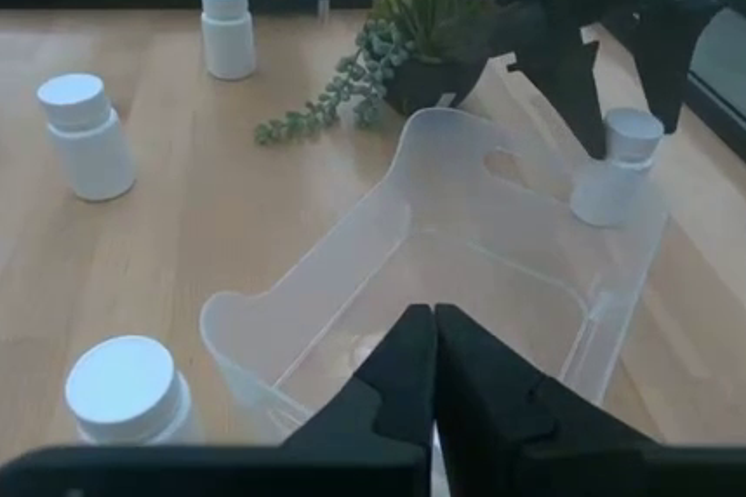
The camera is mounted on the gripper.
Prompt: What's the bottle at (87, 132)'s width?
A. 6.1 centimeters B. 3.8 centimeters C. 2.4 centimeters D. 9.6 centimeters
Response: B.

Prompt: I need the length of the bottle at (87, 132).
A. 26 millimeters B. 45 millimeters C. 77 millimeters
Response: C.

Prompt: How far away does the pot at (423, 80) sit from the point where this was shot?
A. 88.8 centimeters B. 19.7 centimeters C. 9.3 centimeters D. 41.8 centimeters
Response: D.

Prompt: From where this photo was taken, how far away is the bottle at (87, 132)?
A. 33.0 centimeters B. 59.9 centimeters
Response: A.

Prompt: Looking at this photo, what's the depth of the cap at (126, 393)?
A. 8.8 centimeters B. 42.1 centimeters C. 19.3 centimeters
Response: C.

